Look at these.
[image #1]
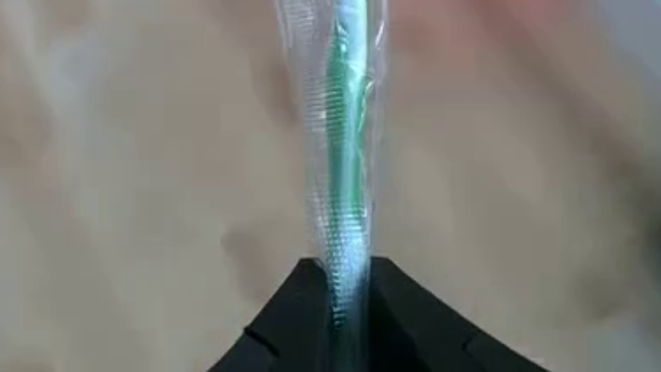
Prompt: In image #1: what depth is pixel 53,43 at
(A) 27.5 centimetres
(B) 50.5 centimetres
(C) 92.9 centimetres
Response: A

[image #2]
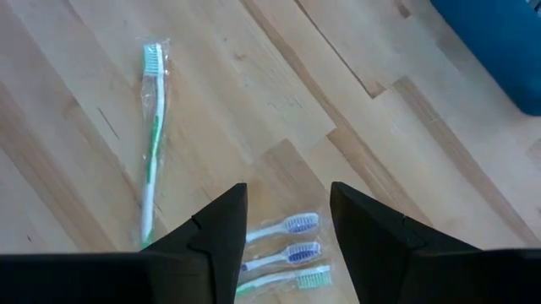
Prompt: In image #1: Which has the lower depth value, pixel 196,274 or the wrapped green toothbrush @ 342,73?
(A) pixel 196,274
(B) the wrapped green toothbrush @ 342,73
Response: B

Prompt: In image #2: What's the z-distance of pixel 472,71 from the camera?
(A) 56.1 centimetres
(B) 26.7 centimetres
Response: B

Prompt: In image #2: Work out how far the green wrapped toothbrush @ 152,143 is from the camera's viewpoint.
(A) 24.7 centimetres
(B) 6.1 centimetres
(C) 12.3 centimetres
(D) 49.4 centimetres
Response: A

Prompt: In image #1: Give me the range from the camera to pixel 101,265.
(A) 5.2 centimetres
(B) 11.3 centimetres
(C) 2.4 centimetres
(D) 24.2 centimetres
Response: D

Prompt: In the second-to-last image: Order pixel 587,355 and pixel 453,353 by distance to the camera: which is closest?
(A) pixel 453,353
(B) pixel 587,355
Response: A

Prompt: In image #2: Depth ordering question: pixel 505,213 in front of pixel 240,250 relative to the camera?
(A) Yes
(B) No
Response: B

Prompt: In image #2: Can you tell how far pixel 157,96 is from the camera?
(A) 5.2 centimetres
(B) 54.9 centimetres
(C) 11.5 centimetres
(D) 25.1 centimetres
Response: D

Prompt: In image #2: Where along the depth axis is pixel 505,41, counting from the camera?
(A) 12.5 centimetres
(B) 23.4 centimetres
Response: B

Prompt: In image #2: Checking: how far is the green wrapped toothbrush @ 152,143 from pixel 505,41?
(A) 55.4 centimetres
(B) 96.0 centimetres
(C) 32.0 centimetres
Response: C

